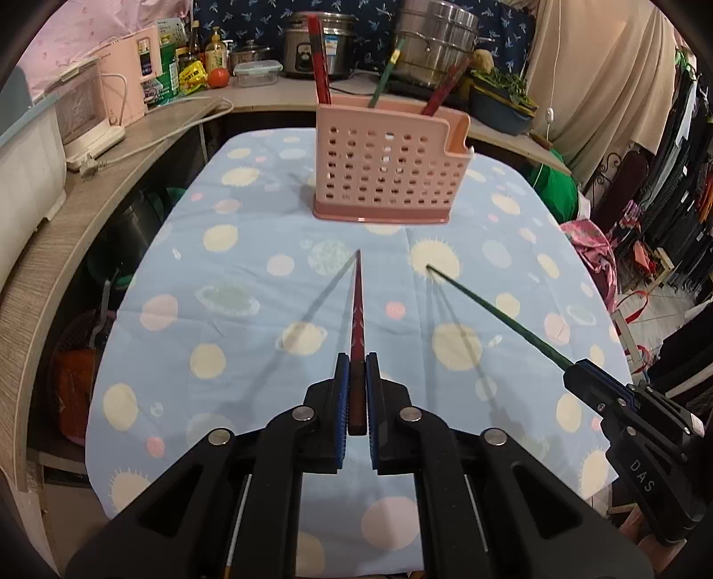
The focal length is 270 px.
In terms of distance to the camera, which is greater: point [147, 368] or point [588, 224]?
Point [588, 224].
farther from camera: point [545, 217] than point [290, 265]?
Yep.
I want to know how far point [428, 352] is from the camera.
24.4 centimeters.
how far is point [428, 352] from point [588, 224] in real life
111.0 centimeters.
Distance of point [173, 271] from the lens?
25.9 centimeters.
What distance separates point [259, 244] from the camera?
29.8 centimeters.
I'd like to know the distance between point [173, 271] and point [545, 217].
61.9 centimeters.
